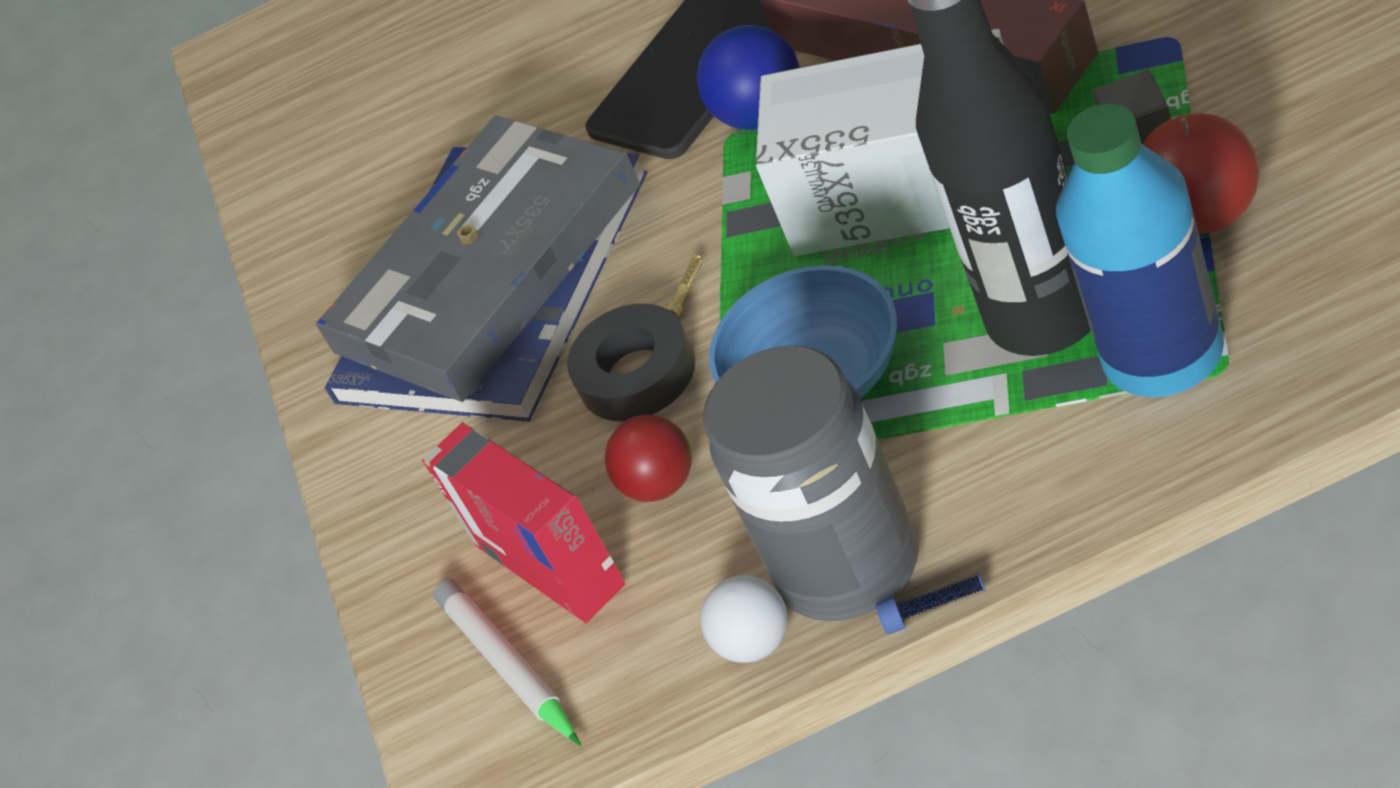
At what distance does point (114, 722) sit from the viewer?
2470 mm

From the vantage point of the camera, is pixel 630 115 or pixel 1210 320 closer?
pixel 1210 320

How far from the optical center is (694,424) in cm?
129.0

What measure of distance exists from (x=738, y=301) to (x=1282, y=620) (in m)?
0.991

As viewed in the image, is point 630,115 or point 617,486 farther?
point 630,115

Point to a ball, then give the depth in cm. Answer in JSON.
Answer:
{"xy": [648, 458], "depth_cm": 123.4}

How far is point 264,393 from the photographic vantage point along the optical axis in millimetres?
2704

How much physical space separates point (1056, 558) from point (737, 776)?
107.6 cm

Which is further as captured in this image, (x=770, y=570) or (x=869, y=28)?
(x=869, y=28)

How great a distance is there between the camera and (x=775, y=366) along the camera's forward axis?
1.125 m

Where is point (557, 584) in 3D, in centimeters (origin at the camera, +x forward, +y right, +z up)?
(121.2, -6.7, -9.0)

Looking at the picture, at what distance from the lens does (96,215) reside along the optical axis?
2.992 m

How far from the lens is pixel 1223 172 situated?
122.3 cm

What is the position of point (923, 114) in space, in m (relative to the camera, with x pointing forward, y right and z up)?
(1.155, 0.101, 0.126)

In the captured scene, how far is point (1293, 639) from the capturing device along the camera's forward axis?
2120 millimetres

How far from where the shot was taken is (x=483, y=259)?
1357 mm

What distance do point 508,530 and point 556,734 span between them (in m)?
0.098

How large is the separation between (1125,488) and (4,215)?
2144mm
